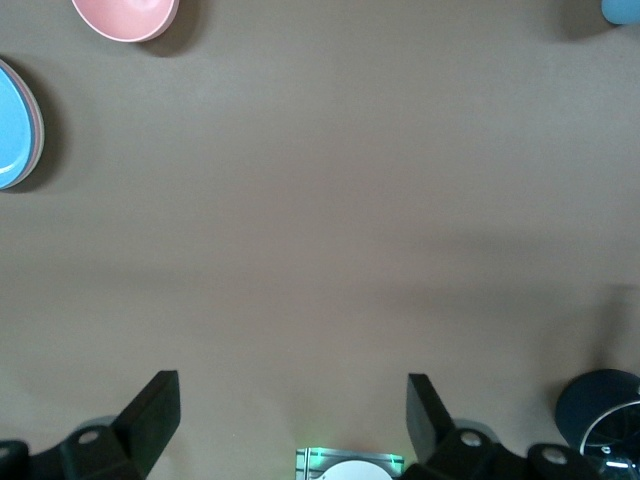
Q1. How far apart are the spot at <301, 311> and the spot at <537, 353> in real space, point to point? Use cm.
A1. Roughly 38.9 centimeters in a straight line.

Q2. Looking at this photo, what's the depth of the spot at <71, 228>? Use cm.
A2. 61.0 centimeters or so.

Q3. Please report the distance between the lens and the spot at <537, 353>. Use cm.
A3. Looks like 62.3 centimeters.

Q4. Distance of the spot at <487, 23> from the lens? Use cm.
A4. The camera is 50.3 centimeters from the spot at <487, 23>.

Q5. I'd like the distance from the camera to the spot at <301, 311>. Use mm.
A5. Close to 626 millimeters.

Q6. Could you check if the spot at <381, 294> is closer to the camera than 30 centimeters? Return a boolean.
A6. false

